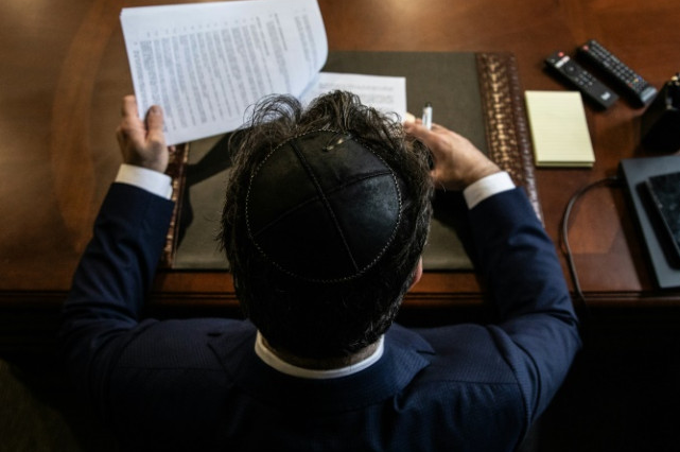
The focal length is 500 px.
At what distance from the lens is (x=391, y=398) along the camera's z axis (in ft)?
1.87

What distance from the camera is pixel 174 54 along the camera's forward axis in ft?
2.87

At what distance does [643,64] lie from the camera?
39.4 inches

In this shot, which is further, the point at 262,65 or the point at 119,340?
the point at 262,65

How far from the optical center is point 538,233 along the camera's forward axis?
0.81 meters

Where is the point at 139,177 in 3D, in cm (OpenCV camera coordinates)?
(-33, -8, 81)

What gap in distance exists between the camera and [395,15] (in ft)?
3.40

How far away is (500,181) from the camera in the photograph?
2.71ft

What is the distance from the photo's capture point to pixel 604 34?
1.03 metres

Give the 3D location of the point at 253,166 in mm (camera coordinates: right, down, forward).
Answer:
(-90, -62, 511)

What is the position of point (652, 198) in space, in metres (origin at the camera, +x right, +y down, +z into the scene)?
(0.52, -0.05, 0.86)

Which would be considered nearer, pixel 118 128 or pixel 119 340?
pixel 119 340

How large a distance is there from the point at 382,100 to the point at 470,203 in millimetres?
260

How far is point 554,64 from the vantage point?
0.98 meters

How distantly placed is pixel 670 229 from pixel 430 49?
536mm

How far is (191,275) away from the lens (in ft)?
2.63

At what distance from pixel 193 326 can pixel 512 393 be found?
44cm

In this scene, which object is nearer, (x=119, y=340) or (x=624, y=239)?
(x=119, y=340)

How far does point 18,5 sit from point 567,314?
119 centimetres

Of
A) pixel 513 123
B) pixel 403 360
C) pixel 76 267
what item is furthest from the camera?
pixel 513 123

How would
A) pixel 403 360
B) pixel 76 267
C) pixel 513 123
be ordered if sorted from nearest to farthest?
1. pixel 403 360
2. pixel 76 267
3. pixel 513 123

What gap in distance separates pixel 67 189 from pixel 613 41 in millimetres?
1081

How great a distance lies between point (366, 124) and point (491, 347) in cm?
36
